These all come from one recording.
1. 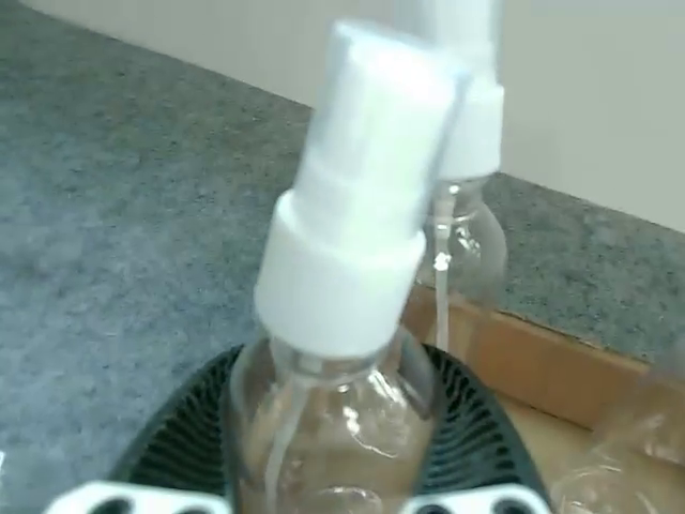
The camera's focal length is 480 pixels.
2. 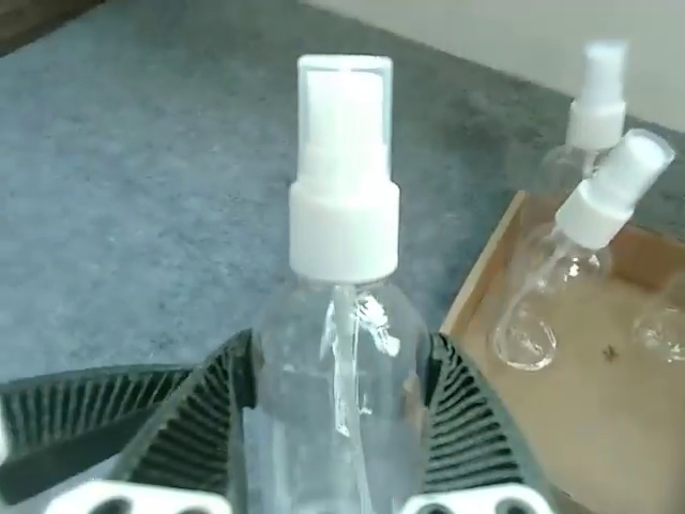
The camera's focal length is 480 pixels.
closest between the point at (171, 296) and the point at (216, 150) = The point at (171, 296).
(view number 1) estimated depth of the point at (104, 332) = 20.0 centimetres.
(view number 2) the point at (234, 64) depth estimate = 47.7 centimetres.
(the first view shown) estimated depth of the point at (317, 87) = 33.4 centimetres.
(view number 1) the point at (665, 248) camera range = 26.1 centimetres.
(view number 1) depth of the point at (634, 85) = 24.1 centimetres.
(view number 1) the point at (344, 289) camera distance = 6.7 centimetres.
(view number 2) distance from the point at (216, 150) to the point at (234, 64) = 12.3 centimetres.
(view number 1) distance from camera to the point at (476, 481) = 7.7 centimetres.
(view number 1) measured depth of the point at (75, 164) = 27.8 centimetres.
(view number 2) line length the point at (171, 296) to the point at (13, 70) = 37.6 centimetres.
